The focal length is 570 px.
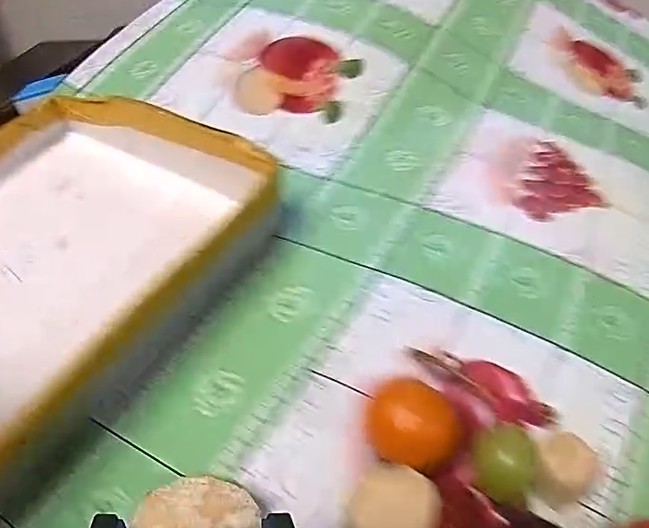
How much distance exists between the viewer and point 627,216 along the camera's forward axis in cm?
31.4

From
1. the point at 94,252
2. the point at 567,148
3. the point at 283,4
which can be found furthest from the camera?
the point at 283,4

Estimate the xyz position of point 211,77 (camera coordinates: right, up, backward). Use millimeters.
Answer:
(-72, 134, -381)

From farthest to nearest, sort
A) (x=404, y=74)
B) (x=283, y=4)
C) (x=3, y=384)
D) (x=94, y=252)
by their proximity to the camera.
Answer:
(x=283, y=4)
(x=404, y=74)
(x=94, y=252)
(x=3, y=384)

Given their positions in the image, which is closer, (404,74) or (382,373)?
(382,373)

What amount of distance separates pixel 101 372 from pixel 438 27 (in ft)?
1.22

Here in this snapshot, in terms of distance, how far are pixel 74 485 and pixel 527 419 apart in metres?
0.19

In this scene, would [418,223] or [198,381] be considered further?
[418,223]

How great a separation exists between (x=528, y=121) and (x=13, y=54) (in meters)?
1.98

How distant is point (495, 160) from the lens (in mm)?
349

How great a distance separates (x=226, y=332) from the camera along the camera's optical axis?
0.25m

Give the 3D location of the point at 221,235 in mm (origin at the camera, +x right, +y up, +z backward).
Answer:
(-44, 12, -244)

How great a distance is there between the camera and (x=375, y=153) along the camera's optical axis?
0.35 metres

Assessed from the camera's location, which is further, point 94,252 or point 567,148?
point 567,148

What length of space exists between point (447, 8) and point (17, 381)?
0.43 metres

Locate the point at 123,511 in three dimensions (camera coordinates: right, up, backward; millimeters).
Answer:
(-74, -92, -188)

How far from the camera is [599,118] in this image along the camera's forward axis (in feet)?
1.31

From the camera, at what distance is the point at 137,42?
41.5cm

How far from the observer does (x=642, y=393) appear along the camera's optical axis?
228mm

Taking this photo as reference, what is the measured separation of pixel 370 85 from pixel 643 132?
22.2 cm

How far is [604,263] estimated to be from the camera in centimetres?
28.4

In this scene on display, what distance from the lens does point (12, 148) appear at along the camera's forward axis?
32.7cm

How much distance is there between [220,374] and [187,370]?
1.5cm
